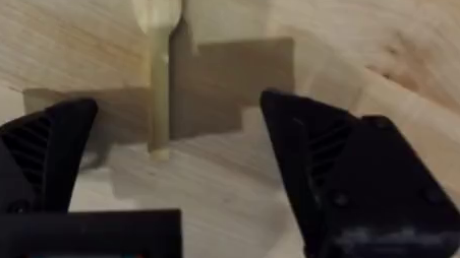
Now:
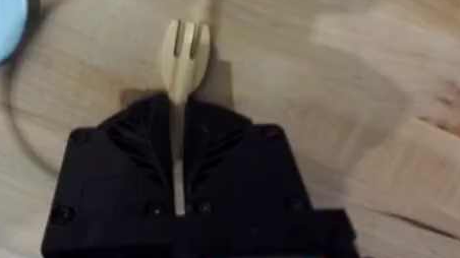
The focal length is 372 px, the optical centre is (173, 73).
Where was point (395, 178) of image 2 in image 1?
hidden
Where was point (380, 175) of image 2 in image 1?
hidden
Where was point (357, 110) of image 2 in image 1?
[311, 58]
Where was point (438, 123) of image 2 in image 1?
[384, 72]
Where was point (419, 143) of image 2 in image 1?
[367, 92]
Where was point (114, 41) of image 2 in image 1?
out of view
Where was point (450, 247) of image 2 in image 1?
hidden
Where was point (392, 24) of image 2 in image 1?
out of view
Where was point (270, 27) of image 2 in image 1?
out of view
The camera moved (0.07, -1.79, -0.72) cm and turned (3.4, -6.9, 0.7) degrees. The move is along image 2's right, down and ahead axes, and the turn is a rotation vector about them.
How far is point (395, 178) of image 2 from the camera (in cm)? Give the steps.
Same point in image 1: hidden, so can't triangulate
Depth by eye ≈ 21.9 cm
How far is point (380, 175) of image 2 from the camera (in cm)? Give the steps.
Same point in image 1: hidden, so can't triangulate
Depth by eye ≈ 21.8 cm
